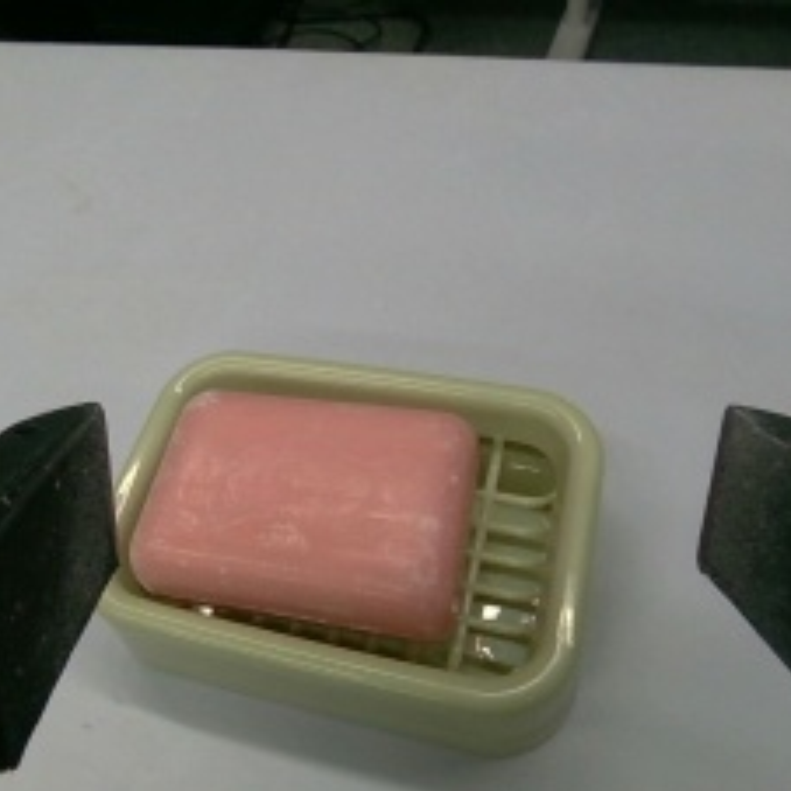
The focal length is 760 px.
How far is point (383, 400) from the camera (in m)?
0.21
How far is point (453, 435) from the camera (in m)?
0.18
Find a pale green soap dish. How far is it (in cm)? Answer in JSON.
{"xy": [474, 691], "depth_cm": 15.8}
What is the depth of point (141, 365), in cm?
26.9
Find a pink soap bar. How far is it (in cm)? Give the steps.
Location: (302, 523)
Edge pixels: (156, 480), (466, 532)
Apparent span = sqrt((466 - 156)^2 + (532 - 480)^2) = 314 px
Physical span: about 7.5 cm
Depth = focal length * physical span / apparent span = 760 * 7.5 / 314 = 18.2 cm
